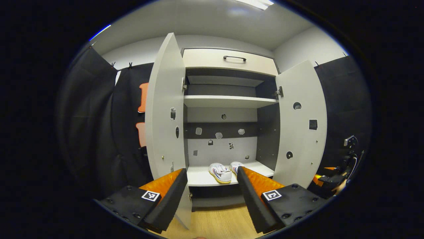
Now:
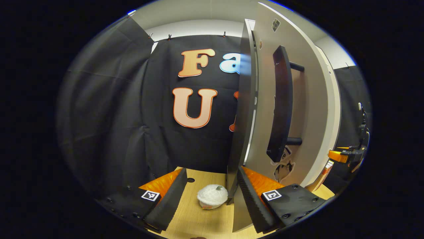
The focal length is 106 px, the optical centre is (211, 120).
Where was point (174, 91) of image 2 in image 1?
[137, 125]
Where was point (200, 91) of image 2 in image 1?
hidden
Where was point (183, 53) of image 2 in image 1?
[140, 87]
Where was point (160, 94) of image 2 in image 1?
[127, 126]
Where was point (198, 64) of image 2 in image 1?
hidden
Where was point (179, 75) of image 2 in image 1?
[139, 110]
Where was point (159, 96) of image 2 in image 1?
[127, 128]
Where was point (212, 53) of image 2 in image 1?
hidden
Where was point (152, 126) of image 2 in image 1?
[126, 154]
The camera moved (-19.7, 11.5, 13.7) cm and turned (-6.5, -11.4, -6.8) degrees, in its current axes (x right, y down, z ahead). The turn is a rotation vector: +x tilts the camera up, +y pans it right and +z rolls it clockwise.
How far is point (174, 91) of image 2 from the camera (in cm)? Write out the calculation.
In image 1: (137, 125)
Lens distortion: too large to triangulate
Estimated depth ~ 67.8 cm
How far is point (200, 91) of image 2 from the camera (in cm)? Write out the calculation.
In image 1: hidden, so can't triangulate
Estimated depth ~ 66.8 cm
